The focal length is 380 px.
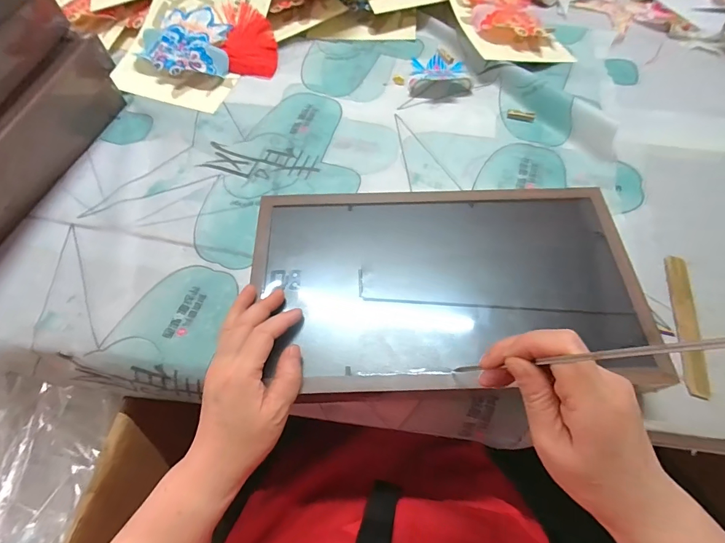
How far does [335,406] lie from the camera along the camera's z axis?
378mm

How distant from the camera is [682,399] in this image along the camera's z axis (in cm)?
33.4

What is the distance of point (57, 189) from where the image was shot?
463mm

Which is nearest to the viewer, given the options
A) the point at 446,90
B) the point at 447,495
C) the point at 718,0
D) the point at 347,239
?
the point at 347,239

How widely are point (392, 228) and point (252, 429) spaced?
221mm

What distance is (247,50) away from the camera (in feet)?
1.856

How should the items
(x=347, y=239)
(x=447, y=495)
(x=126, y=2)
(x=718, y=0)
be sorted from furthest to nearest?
(x=718, y=0), (x=126, y=2), (x=447, y=495), (x=347, y=239)

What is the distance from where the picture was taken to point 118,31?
0.599 meters

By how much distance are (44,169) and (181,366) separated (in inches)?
12.04

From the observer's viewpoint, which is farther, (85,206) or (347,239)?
(85,206)

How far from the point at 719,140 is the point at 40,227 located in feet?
2.758

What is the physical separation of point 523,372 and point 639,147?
43.9 centimetres

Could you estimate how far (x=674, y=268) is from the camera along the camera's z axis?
0.401m

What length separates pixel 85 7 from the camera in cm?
60.2

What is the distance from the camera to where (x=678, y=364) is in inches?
13.92

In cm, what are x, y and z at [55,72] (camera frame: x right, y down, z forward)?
(-35.1, -22.8, 43.6)

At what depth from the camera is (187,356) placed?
1.193 feet

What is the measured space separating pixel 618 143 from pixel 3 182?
28.48 inches

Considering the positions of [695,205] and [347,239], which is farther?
[695,205]

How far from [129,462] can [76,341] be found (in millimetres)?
150

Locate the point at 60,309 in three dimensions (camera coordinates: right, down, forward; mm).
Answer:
(-306, 38, 387)

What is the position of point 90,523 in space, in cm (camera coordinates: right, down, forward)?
(-27.0, 25.1, 37.9)

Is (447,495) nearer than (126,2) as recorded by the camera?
Yes
